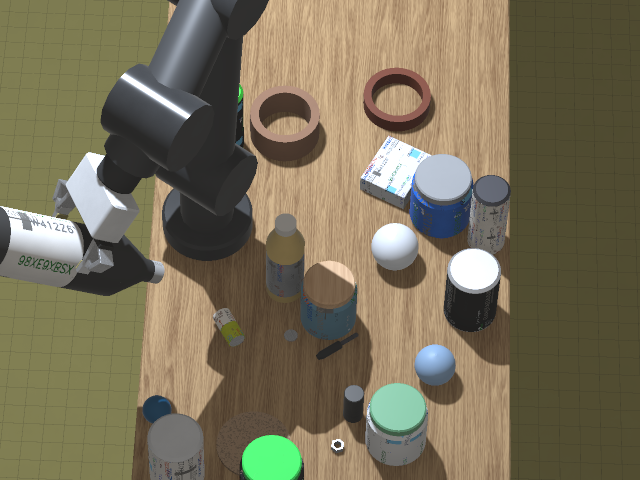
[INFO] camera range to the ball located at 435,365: 3.97 m.
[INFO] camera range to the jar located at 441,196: 4.07 m.
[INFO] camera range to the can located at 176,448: 3.82 m.
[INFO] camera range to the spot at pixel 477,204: 4.03 m.
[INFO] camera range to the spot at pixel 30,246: 3.69 m.
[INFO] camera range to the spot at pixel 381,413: 3.88 m.
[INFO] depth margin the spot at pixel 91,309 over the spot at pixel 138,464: 1.05 m.
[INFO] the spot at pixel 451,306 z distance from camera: 4.02 m.
